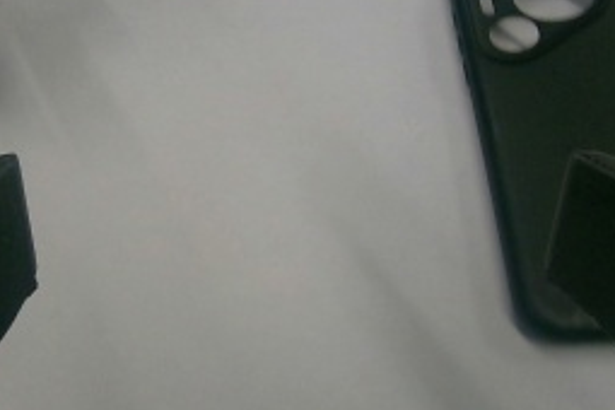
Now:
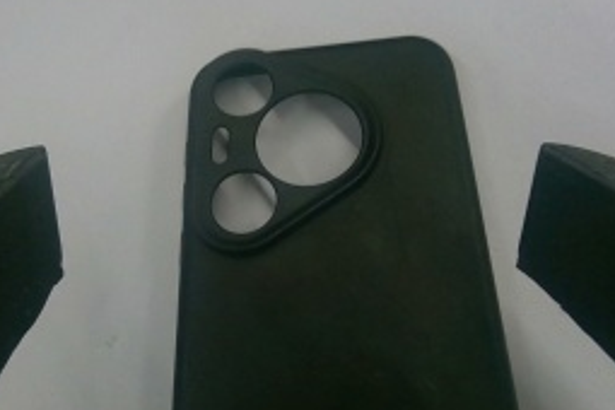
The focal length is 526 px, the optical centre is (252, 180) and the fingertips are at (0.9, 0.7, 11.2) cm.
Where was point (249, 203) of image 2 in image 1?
[517, 35]
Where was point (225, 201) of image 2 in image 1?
[498, 35]
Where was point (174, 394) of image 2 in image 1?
[485, 146]
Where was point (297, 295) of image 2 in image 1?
[566, 82]
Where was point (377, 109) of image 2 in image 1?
out of view
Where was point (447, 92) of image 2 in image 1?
out of view
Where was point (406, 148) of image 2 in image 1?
out of view
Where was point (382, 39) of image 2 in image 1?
out of view
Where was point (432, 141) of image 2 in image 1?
out of view
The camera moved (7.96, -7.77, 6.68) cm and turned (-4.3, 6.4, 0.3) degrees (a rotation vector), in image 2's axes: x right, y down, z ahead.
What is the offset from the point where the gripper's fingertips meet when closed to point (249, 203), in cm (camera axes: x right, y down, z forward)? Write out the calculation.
In image 1: (517, 35)
Lens distortion: small
With the camera's turn undone = (517, 35) rotated by (4.3, -6.4, -0.3) degrees = (451, -2)
Parallax in y = -2 - 203 = -205 px
Pixels from centre = -2 - 180 = -182 px
Depth = (focal length · move down - pixels from centre · move ahead) / parallax = (526 · (-7.77) - (-182) · 6.68) / (-205) = (-4087.02 - (-1215.76)) / (-205) = -2871.26 / (-205) = 14.0 cm
Right of the camera = (x - centre x) · depth / focal length = (249 - 252) · 14.0 / 526 = -0.1 cm
Down from the camera = (y - centre y) · depth / focal length = (203 - 180) · 14.0 / 526 = 0.6 cm
Offset = (right, down, depth) - fingertips = (-0.1, 0.6, 14.0) - (0.9, 0.7, 11.2) = (-1.0, -0.1, 2.8) cm
If I closed now, would that point be between the fingertips? no
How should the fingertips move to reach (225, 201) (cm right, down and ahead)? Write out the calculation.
In image 1: (498, 35)
Lens distortion: small
With the camera's turn undone = (498, 35) rotated by (4.3, -6.4, -0.3) degrees = (434, -2)
Parallax in x = 434 - 225 = 209 px
Pixels from centre = 434 - 252 = 182 px
Depth = (focal length · move right - pixels from centre · move ahead) / parallax = (526 · 7.96 - 182 · 6.68) / 209 = (4186.96 - 1215.76) / 209 = 2971.2 / 209 = 14.2 cm
Right of the camera = (x - centre x) · depth / focal length = (225 - 252) · 14.2 / 526 = -0.7 cm
Down from the camera = (y - centre y) · depth / focal length = (201 - 180) · 14.2 / 526 = 0.6 cm
Offset = (right, down, depth) - fingertips = (-0.7, 0.6, 14.2) - (0.9, 0.7, 11.2) = (-1.6, -0.1, 3.0) cm
If I closed now, would that point be between the fingertips? no
